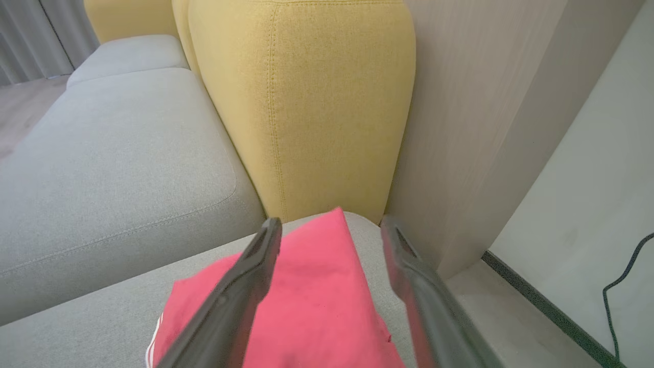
(1) What's the distance from my viewpoint to point (152, 124) (centimeters)? Just the number.
Solution: 70.8
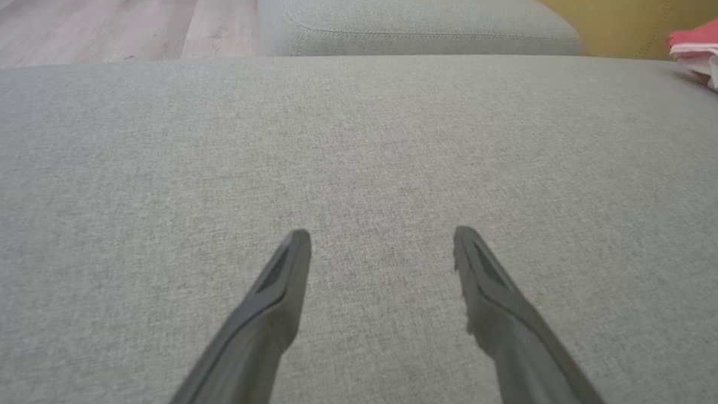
(2) What's the distance from my viewpoint to point (648, 347) (centimeters)? Just the number.
Solution: 14.5
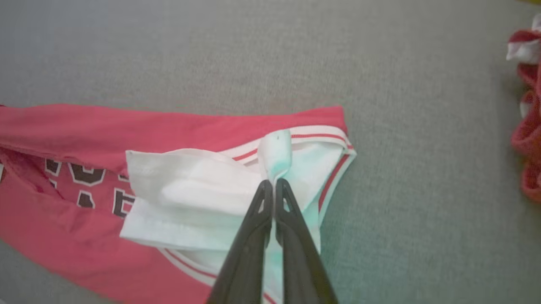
(3) What's the distance from my viewpoint to point (451, 147) (centimeters)? Just the number.
Solution: 16.2
